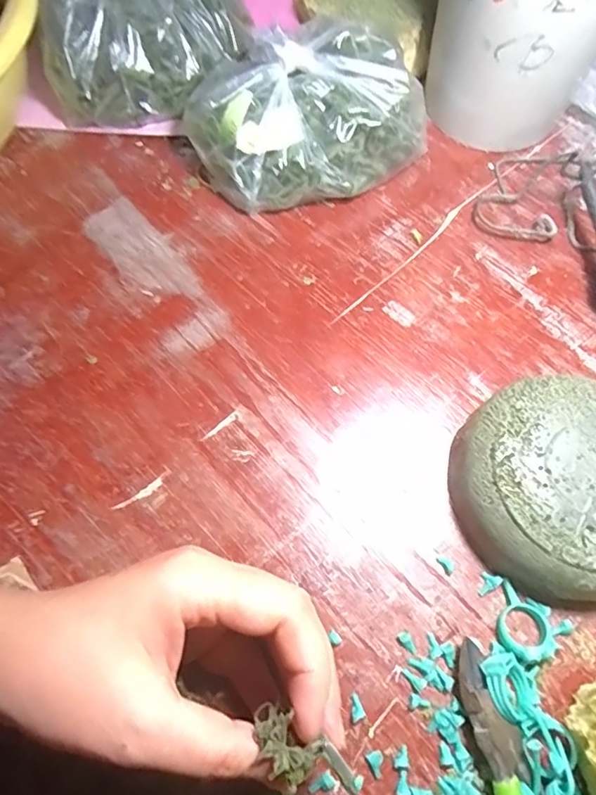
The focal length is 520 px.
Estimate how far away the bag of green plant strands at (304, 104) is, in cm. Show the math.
Edge pixels: (183, 115), (427, 116)
Real span ≈ 15.3 cm
Apparent span = sqrt((427 - 183)^2 + (116 - 115)^2) = 244 px
Distance from the camera = focal length * real span / apparent span = 520 * 15.3 / 244 = 32.6 cm
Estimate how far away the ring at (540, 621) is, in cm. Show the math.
Edge pixels: (500, 582), (572, 630)
Real span ≈ 4.0 cm
Apparent span = sqrt((572 - 500)^2 + (630 - 582)^2) = 87 px
Distance from the camera = focal length * real span / apparent span = 520 * 4.0 / 87 = 23.9 cm
